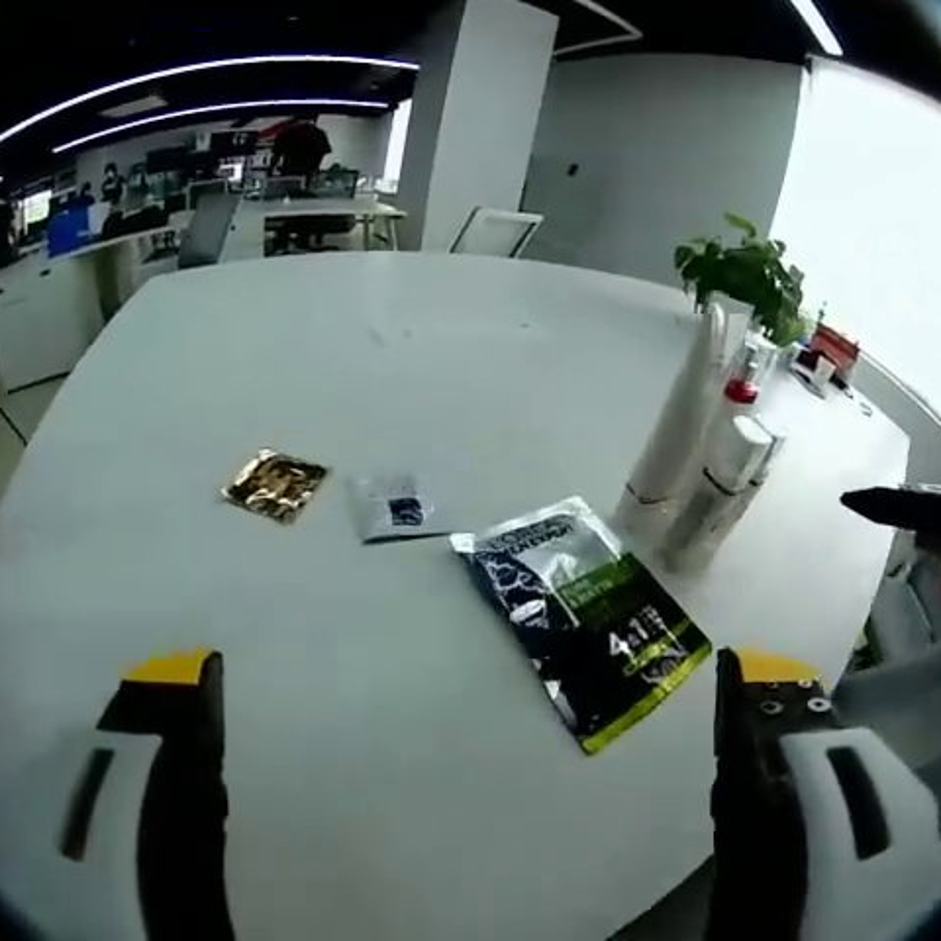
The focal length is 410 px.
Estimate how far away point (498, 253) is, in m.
1.35
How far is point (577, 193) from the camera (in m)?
2.72
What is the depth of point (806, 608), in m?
0.26
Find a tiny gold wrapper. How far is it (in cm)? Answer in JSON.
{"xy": [273, 485], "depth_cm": 28.1}
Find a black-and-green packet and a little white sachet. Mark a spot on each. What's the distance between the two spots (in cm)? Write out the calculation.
Black-and-green packet: pixel (608, 642), depth ≈ 22.3 cm
Little white sachet: pixel (395, 510), depth ≈ 28.5 cm
Gap across the image ≈ 15.5 cm
Depth gap = 28.5 - 22.3 = 6.2 cm
Total distance = sqrt(gap across the image^2 + depth gap^2) = sqrt(15.5^2 + 6.2^2) = 16.7 cm
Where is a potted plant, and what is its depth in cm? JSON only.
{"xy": [747, 269], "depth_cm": 72.6}
